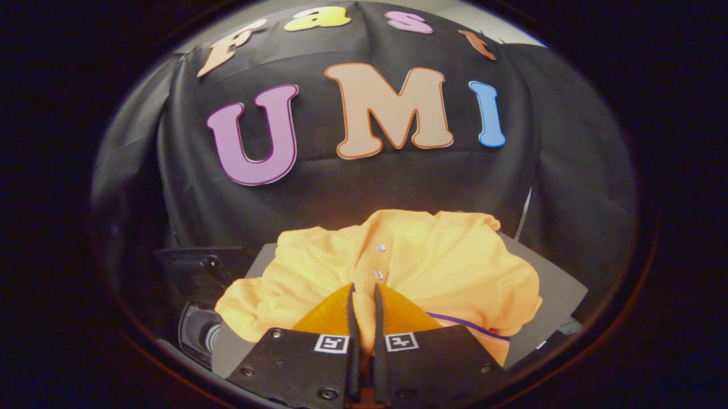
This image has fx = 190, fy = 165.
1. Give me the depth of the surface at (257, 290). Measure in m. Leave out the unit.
0.153
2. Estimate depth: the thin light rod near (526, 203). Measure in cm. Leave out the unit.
66.6
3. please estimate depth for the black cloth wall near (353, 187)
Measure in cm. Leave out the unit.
49.6
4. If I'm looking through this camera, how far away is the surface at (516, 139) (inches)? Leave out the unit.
19.7
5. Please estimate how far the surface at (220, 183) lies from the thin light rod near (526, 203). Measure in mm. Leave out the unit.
1260
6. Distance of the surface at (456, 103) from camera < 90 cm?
yes
